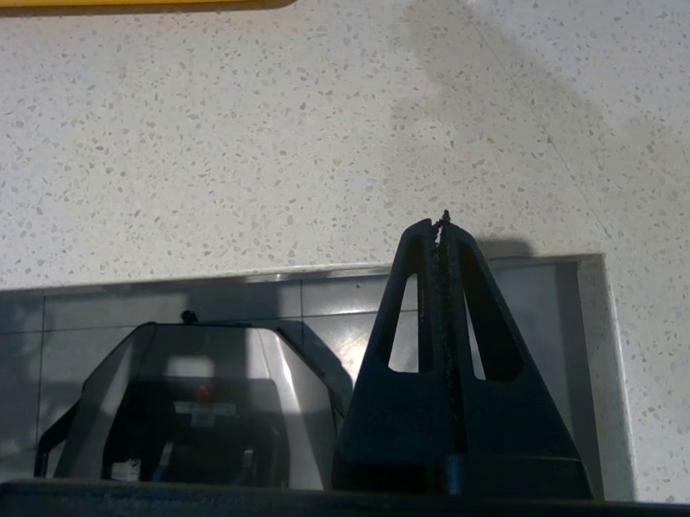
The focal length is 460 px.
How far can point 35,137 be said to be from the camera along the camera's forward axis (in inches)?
11.16

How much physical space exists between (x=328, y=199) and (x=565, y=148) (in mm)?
135

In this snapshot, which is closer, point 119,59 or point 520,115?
point 520,115

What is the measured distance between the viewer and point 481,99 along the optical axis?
257 millimetres

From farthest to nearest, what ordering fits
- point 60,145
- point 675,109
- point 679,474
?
point 60,145 → point 675,109 → point 679,474

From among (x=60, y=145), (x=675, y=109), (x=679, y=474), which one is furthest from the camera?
(x=60, y=145)

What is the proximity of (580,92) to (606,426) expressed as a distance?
185mm

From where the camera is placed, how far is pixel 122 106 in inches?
11.03

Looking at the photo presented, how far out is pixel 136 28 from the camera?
0.289m

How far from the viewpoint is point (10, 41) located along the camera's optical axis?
296 mm

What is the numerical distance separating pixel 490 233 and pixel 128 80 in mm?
227

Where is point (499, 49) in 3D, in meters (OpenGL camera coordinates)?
(0.090, 0.122, -0.262)

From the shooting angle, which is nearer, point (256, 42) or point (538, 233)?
point (538, 233)

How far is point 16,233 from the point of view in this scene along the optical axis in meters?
0.274

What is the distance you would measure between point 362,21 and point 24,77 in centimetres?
20.2

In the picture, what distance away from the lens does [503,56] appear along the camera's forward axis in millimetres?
261

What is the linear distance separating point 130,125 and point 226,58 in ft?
0.219

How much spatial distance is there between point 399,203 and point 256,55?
123mm

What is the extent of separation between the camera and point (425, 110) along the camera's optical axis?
0.849 ft

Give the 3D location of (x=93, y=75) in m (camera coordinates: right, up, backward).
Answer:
(-0.146, 0.107, -0.286)

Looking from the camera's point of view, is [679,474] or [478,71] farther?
[478,71]

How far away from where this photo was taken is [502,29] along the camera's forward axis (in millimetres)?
264

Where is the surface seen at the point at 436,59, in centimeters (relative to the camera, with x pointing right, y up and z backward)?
(5.3, 11.5, -26.4)
